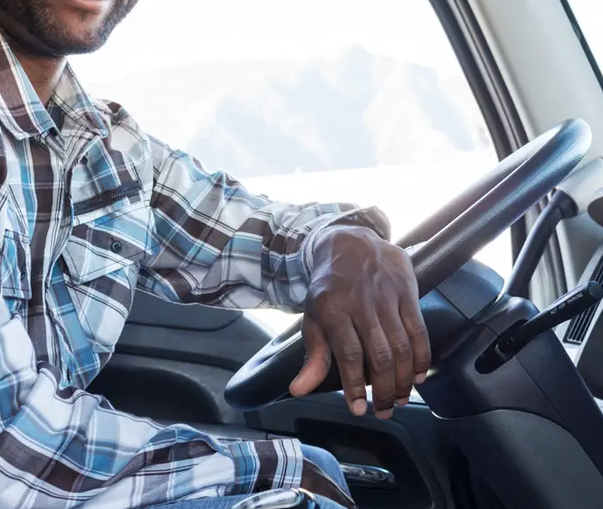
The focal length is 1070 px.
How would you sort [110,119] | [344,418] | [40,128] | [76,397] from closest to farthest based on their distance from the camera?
[76,397] → [40,128] → [110,119] → [344,418]

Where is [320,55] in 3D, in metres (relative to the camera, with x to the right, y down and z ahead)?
(0.04, -0.43, 2.26)

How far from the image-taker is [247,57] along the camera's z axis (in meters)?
2.24

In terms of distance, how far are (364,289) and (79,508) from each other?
40 centimetres

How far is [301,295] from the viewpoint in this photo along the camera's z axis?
152cm

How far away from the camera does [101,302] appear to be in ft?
4.75

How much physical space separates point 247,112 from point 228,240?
0.69 m

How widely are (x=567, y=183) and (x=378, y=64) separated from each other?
1.55 ft

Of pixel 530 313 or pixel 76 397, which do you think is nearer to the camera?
pixel 76 397

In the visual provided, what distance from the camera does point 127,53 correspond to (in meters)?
2.19

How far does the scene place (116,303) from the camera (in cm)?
147

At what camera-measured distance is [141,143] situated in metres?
1.57

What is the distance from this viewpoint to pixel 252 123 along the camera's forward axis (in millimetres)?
2217

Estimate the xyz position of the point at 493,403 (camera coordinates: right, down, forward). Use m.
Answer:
(0.25, 0.19, 1.39)

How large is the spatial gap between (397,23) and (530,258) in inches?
24.2

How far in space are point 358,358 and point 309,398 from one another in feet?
2.73

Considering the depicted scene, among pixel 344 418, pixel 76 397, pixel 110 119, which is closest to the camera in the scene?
pixel 76 397

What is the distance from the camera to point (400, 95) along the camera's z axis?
7.42ft

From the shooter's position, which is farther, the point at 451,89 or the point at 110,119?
the point at 451,89

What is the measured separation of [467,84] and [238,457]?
134 cm

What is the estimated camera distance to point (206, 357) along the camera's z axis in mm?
2135

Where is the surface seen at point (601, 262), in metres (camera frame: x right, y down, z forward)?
(0.54, 0.01, 1.92)

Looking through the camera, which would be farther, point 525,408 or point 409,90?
point 409,90
